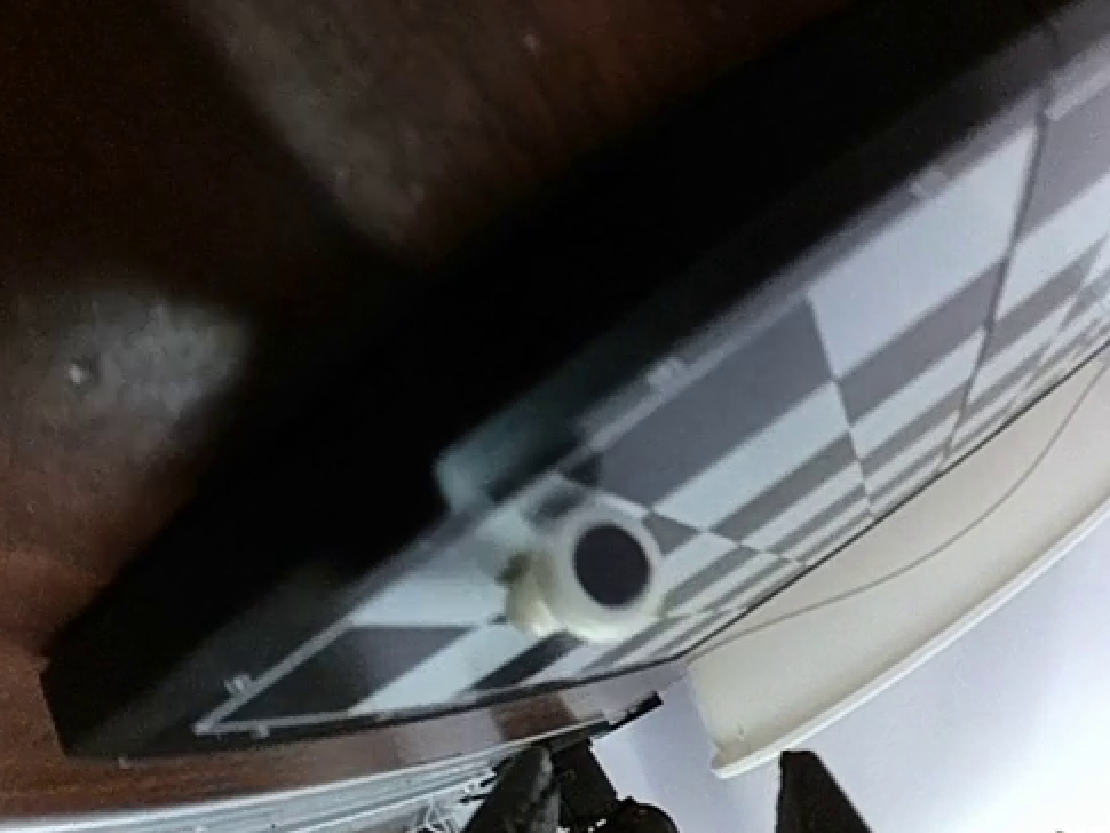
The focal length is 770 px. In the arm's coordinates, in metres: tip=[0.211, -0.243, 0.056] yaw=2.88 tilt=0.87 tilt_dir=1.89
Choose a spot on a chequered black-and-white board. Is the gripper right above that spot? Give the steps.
Chequered black-and-white board: pixel (740, 415)
Where the gripper would land: (538, 577)
Gap right in the image ~ 0.033 m
Gap up in the image ~ 0.017 m
Image right, in the arm's axes = (cos(yaw), sin(yaw)) = (cos(2.88), sin(2.88)) = (-0.966, 0.259)
Image up, in the arm's axes = (-sin(yaw), cos(yaw)) = (-0.259, -0.966)
Move = gap right * image right + gap up * image up = 0.033 * (-0.966, 0.259) + 0.017 * (-0.259, -0.966) = (-0.036, -0.008) m
New position = tip + move = (0.211, -0.243) + (-0.036, -0.008) = (0.175, -0.251) m
Length of the move = sqrt((-0.036)**2 + (-0.008)**2) = 0.037 m
Lined up (within 0.02 m)? 0.037 >= 0.02, so no
